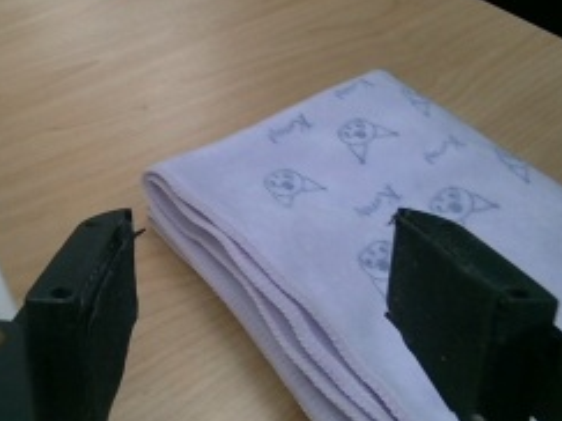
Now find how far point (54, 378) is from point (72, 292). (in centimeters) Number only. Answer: 1.3
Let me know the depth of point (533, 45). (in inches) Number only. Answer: 16.1
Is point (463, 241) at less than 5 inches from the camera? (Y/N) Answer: Y
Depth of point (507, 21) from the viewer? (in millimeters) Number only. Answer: 430
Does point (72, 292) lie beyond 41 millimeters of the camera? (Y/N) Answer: Y
